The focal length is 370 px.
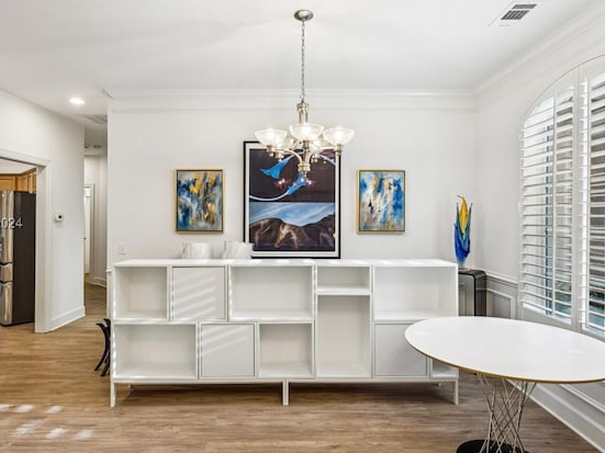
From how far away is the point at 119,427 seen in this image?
2.54 m

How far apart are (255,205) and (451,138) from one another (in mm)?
2244

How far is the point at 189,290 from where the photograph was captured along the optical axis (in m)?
2.84

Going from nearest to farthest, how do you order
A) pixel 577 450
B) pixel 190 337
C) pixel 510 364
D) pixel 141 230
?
pixel 510 364 → pixel 577 450 → pixel 190 337 → pixel 141 230

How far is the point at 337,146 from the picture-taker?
8.05ft

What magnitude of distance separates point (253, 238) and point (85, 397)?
2034 millimetres

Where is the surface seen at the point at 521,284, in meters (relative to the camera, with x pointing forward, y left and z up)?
(3.21, -1.84, -0.49)

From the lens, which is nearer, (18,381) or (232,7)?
(232,7)

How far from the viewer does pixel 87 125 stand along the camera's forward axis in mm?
5332

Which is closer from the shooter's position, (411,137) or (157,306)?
(157,306)

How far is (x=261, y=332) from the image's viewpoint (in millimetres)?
3077

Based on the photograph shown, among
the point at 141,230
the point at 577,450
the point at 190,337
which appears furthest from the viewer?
the point at 141,230

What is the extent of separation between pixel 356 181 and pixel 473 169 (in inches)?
50.1

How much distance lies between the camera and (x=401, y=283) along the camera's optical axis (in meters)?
3.20

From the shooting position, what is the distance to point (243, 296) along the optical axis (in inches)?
120

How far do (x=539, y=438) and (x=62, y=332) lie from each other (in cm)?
503

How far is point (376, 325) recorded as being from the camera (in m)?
2.96

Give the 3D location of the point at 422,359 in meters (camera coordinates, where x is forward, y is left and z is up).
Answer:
(2.95, -0.93, -1.04)

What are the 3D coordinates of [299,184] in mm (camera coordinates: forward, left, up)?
(3971, 38, 446)

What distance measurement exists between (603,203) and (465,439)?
5.70ft

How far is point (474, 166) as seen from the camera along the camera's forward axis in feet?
13.4

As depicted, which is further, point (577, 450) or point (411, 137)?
point (411, 137)

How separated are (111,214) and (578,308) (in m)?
4.21
